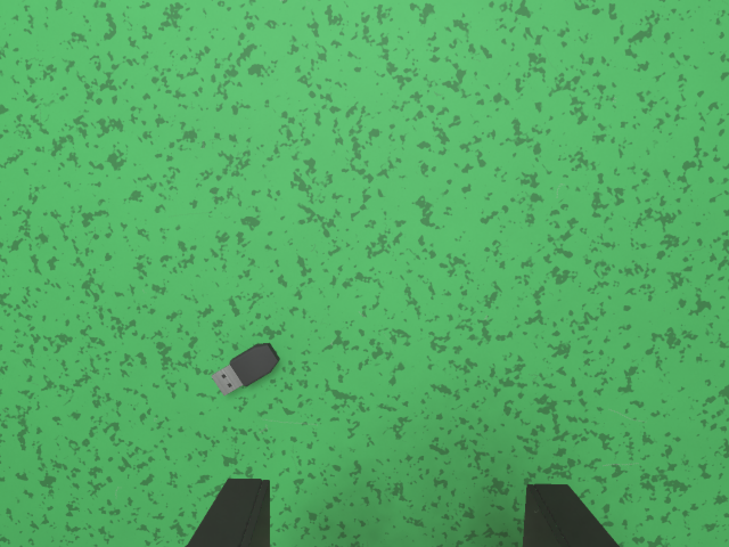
With 78 mm more along my pointing direction, would I still be short of the USB stick at pixel (x=246, y=368)?
yes

what's the in-plane offset to pixel (x=546, y=231) from the tool tip's line
I need it in mm. No need to be exact. Reply in plain English.
Move 77 mm to the right and 58 mm up.

Along the approach direction, how far is pixel (x=568, y=80) past the fingertips? I need it in mm. No need to be exact. Reply in plain English.
138 mm from the fingertips.

Using the camera on my hand, how far up or down is pixel (x=568, y=80) from where I point? I need it in mm. No need to be exact. Reply in plain English.
Estimate: 127 mm up.

Need to know: does aligning with pixel (x=568, y=80) require a leftward move of the jaws?
no

Is the USB stick at pixel (x=246, y=368) located on the left relative to the gripper in this image?
yes

In the direction the gripper is pointing, how far off is pixel (x=546, y=231)? I need it in mm. No need to be exact. Reply in plain English.
Pixel (x=546, y=231): 138 mm.

